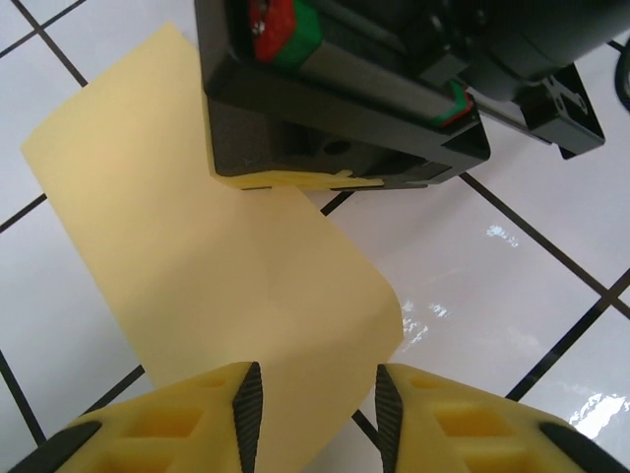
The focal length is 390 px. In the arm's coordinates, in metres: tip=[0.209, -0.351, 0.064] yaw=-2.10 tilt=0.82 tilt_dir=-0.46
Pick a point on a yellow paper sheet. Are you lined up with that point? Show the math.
Yellow paper sheet: pixel (215, 275)
Going straight down, the gripper lands at: (329, 381)
Gap right in the picture ≈ -0.048 m
Gap up in the picture ≈ 0.043 m
Picture right, in the arm's axes = (cos(yaw), sin(yaw)) = (cos(-2.10), sin(-2.10)) = (-0.505, -0.863)
Picture up, in the arm's axes = (-sin(yaw), cos(yaw)) = (0.863, -0.505)
Move = gap right · picture right + gap up · picture up = -0.048 · (-0.505, -0.863) + 0.043 · (0.863, -0.505) = (0.061, 0.020) m
New position = tip + move = (0.209, -0.351) + (0.061, 0.020) = (0.270, -0.331) m
Distance to move = √(0.061² + 0.020²) = 0.064 m
Lined up (within 0.02 m)? 0.064 ≥ 0.02, so no
